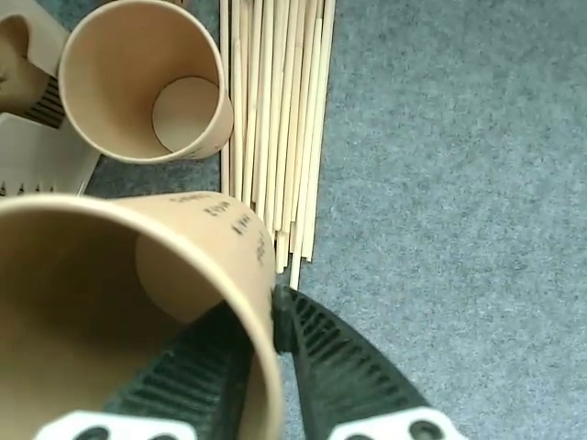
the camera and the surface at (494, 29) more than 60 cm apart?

nope

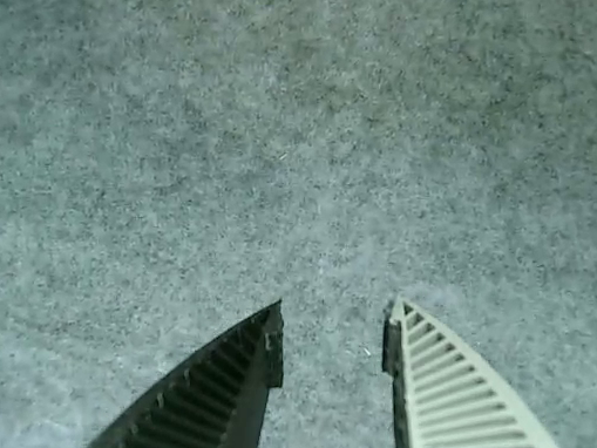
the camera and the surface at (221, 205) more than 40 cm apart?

nope

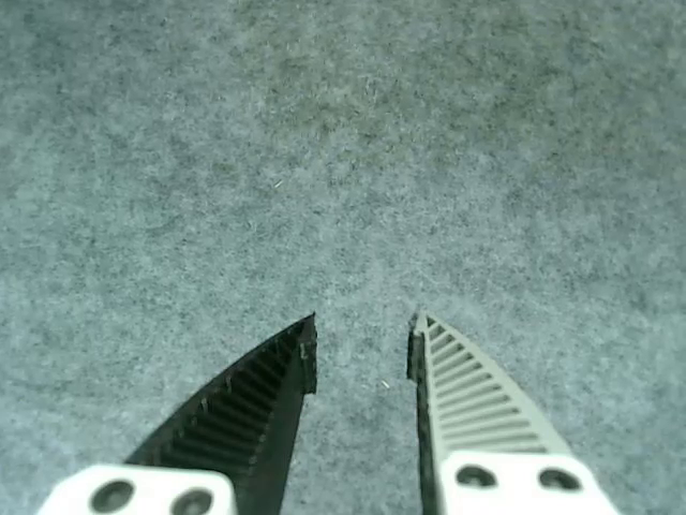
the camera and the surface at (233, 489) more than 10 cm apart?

nope

